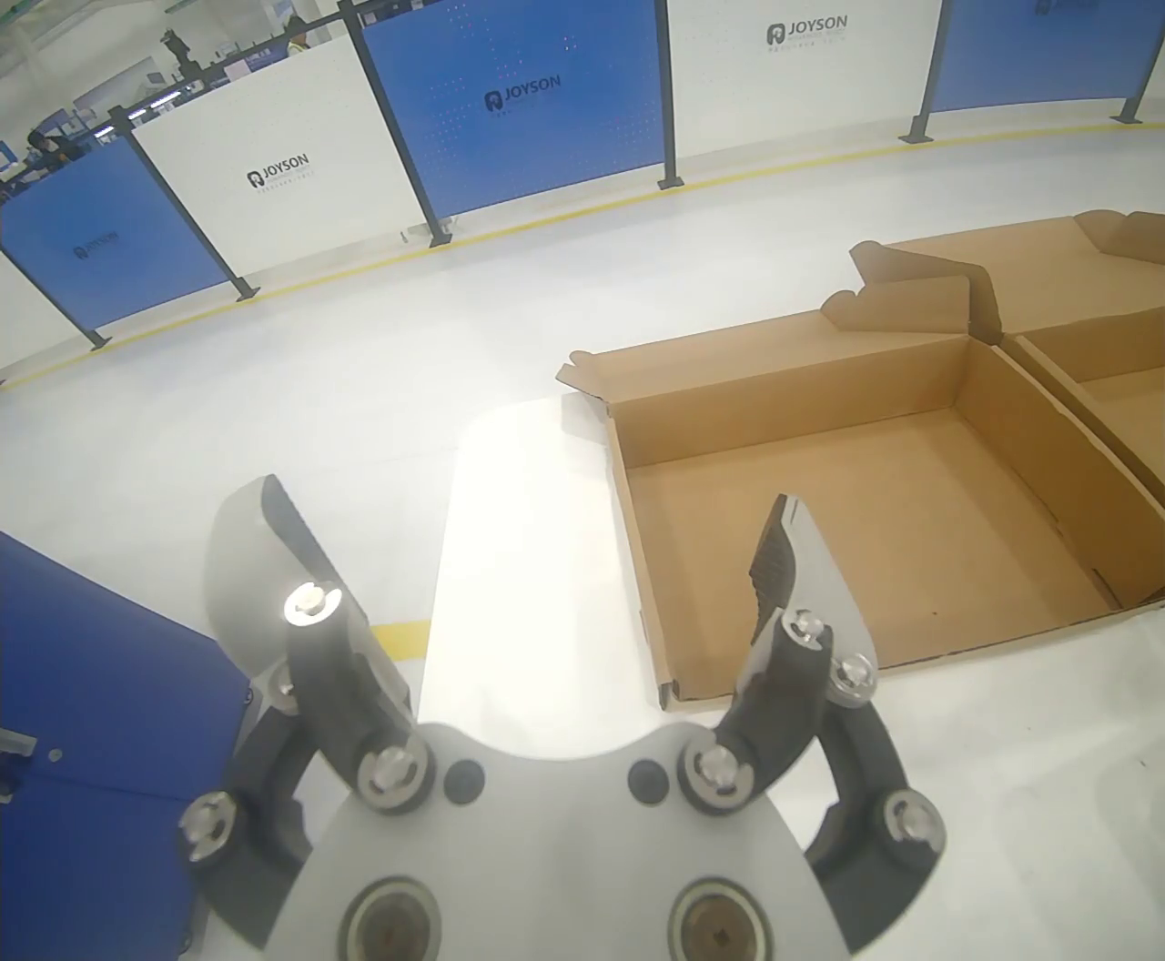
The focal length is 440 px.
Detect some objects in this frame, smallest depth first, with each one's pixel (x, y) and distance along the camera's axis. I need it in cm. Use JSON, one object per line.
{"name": "open brown cardboard box", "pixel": [960, 504], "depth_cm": 31.9}
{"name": "black barrier post", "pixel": [352, 21], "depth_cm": 189.0}
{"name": "white barrier panel", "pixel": [745, 72], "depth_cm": 213.6}
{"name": "blue barrier panel", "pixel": [492, 101], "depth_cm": 220.6}
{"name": "white barrier panel", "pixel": [293, 158], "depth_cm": 236.6}
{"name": "black barrier post", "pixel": [916, 135], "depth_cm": 241.1}
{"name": "black barrier post", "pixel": [671, 179], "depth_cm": 256.3}

